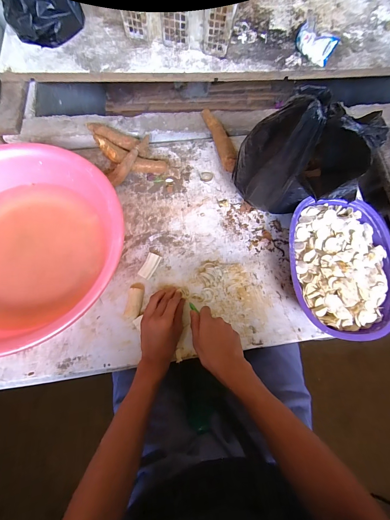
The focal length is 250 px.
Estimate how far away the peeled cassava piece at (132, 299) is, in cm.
53.1
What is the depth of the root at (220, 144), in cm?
66.3
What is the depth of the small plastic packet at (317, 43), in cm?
74.2
